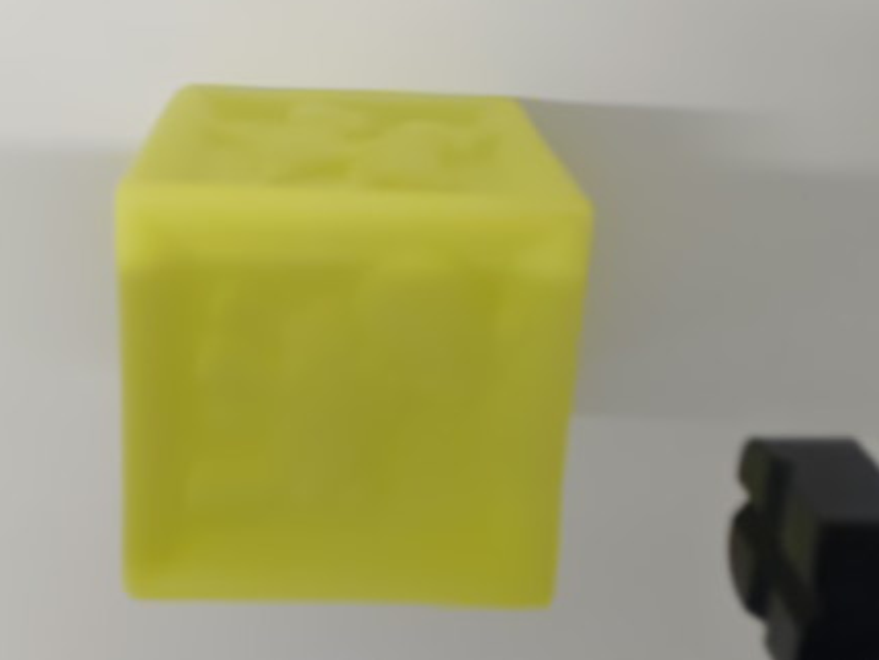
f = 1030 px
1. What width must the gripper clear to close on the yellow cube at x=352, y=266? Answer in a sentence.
The width of the yellow cube at x=352, y=266 is 5.2 cm.
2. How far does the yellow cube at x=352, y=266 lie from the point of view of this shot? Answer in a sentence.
The camera is separated from the yellow cube at x=352, y=266 by 11.4 cm.
